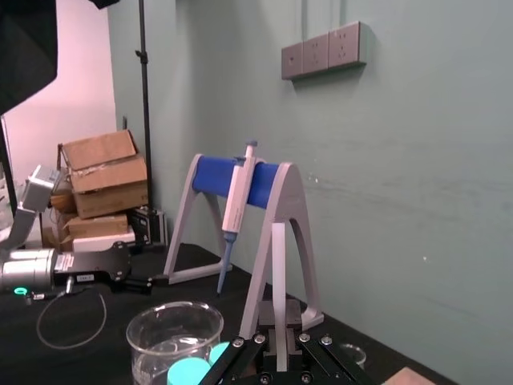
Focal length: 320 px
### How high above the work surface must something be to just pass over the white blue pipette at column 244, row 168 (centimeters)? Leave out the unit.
26.9

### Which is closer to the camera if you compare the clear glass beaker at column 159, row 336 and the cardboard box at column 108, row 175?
clear glass beaker

